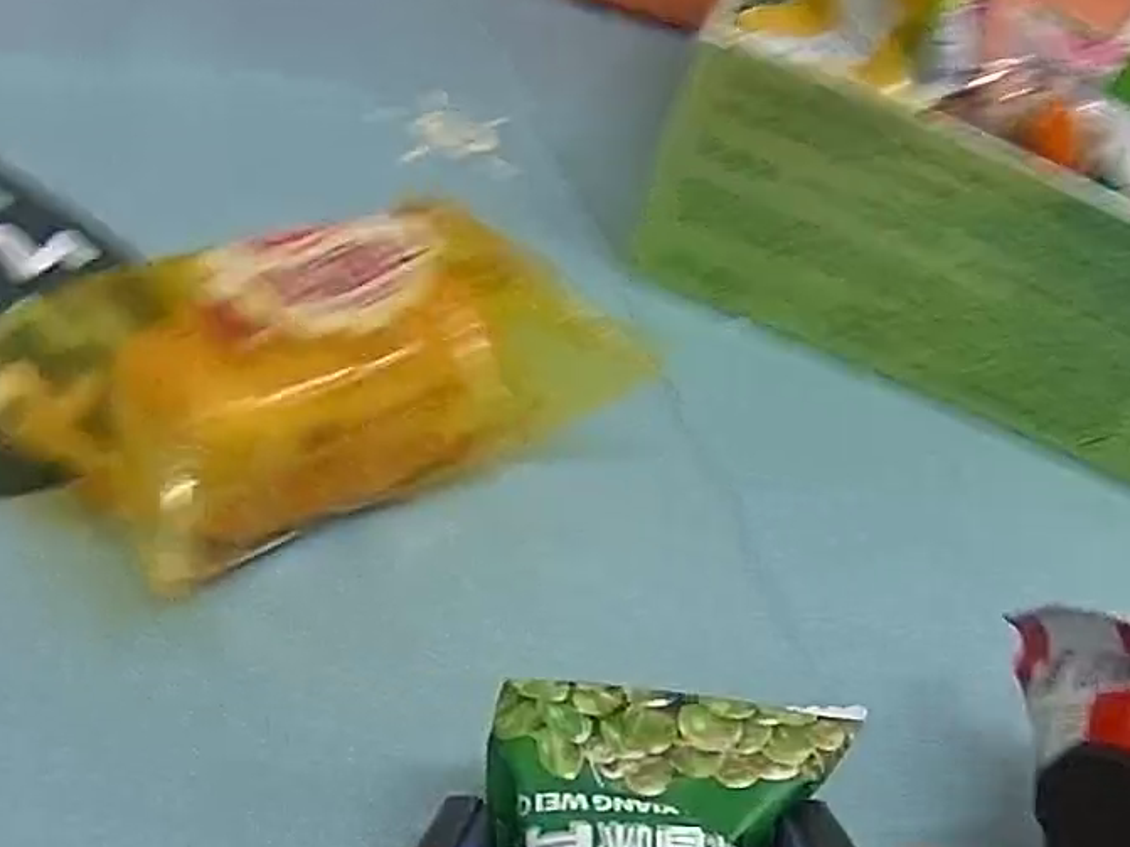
Prompt: Rejecting the object shown higher in the frame, which of the green pea snack packet near x=637, y=809 or the yellow snack packet near x=253, y=391 would be chosen?
Response: the green pea snack packet

Prompt: In image coordinates where x increases rightward, what sign, positive or negative, does the horizontal displacement from the yellow snack packet near x=253, y=391 to the green pea snack packet near x=637, y=809 have?
Response: positive

Prompt: Which is nearer to bumping into the bottom border of the picture: the yellow snack packet near x=253, y=391 or the green pea snack packet near x=637, y=809?
Response: the green pea snack packet

Prompt: To move the yellow snack packet near x=253, y=391 onto the spot of the green pea snack packet near x=637, y=809 by the shortest path, which way does it go in the image, right or left?
Response: right

Prompt: Would a gripper nudging the green snack box near x=900, y=238 straight to the image's closest side edge push it right or left?
Response: right

